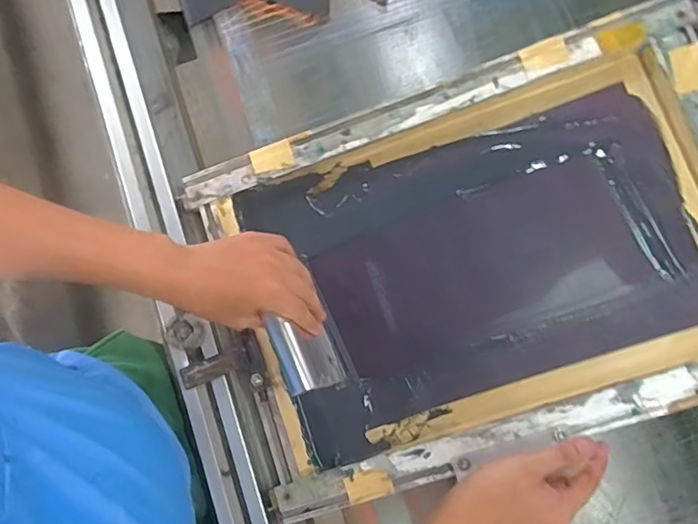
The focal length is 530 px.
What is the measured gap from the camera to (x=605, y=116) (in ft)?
1.912

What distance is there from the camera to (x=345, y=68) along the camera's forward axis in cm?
66.6

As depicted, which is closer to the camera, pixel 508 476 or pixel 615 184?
pixel 508 476

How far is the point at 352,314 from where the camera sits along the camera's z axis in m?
0.589

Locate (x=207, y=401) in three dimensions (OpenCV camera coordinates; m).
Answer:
(-0.154, 0.153, 0.564)

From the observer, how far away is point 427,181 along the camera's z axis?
600mm

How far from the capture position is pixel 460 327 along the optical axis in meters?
0.566

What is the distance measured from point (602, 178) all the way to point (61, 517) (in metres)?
0.560

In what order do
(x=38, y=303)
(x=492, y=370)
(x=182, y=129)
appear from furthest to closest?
(x=38, y=303) → (x=182, y=129) → (x=492, y=370)

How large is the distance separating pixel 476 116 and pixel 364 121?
0.123 metres

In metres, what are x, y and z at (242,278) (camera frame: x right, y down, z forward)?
(-0.090, 0.015, 0.447)

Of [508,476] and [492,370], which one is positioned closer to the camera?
[508,476]

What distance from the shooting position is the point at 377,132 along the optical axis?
0.593m

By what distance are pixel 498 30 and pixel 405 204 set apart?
0.819 ft

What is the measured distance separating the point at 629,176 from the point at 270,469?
0.483 m

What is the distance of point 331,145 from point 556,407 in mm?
359

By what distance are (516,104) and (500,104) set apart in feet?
0.059

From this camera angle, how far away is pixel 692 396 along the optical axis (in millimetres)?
499

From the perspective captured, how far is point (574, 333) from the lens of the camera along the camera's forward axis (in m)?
0.546

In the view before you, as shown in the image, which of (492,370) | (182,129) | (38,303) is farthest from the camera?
(38,303)

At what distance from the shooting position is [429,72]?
26.08 inches

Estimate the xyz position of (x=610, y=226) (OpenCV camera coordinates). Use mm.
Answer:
(269, -35, 562)
